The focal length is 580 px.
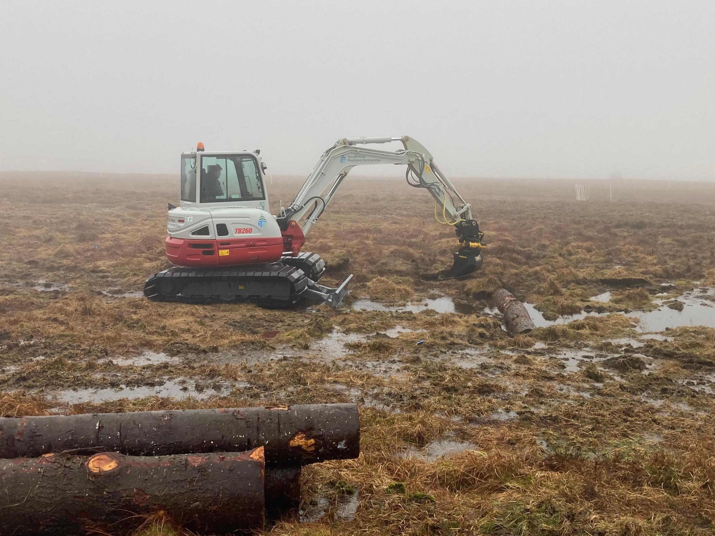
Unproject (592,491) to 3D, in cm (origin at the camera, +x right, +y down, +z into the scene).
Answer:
(191, 182, 472)

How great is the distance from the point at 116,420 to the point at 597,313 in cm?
1037

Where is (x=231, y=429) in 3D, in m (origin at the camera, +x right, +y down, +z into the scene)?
(-0.96, 1.22, 4.35)

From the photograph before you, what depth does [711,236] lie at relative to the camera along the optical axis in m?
22.4

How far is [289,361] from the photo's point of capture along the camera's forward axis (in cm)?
866

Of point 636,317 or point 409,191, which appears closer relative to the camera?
point 636,317

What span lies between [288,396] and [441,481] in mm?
2668

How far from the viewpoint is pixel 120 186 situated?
57.6 m

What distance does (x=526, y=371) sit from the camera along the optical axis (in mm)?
8323

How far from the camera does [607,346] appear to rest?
31.6ft

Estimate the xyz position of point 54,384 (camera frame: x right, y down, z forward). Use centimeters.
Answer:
(-405, 156, 765)

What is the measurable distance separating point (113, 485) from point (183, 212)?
27.9 ft

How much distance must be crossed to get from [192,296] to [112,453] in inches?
336

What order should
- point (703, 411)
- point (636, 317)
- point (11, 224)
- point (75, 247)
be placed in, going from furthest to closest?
point (11, 224)
point (75, 247)
point (636, 317)
point (703, 411)

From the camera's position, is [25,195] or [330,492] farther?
[25,195]

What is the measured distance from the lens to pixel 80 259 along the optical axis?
1725cm

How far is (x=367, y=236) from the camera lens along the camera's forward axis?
21.9 metres

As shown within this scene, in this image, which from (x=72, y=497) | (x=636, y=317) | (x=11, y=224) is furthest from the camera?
(x=11, y=224)

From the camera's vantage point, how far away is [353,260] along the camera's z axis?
17.1 m

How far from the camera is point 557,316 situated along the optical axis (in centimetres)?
1172

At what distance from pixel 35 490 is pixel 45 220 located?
23748 millimetres

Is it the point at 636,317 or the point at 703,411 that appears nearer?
the point at 703,411

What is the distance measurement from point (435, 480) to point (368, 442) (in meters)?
0.94
